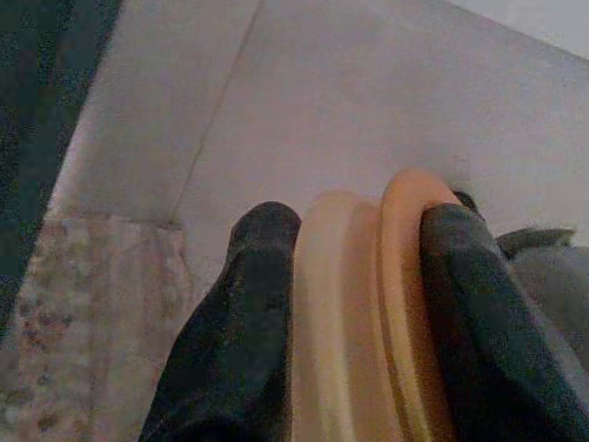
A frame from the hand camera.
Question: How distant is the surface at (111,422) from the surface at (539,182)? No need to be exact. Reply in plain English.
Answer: 575mm or so.

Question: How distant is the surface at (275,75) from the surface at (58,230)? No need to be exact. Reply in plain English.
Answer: 328mm or so.

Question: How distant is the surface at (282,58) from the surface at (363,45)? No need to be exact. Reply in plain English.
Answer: 104mm or so.

